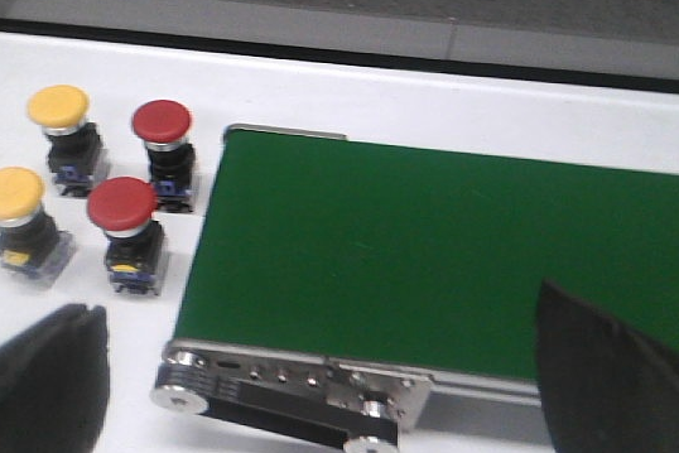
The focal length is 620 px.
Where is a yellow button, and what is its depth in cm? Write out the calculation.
Position in the image: (57, 106)
Opposite edges: (28, 106), (87, 106)
Apparent size = 87 - 28 = 59 px
True size: about 3.6 cm
Depth = focal length * true size / apparent size = 620 * 3.6 / 59 = 37.8 cm
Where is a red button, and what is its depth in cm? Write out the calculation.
Position in the image: (160, 121)
Opposite edges: (133, 121), (191, 121)
Apparent size = 191 - 133 = 58 px
True size: about 3.6 cm
Depth = focal length * true size / apparent size = 620 * 3.6 / 58 = 38.5 cm
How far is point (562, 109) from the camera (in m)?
0.534
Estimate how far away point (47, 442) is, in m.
0.079
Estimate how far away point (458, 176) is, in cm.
38.4
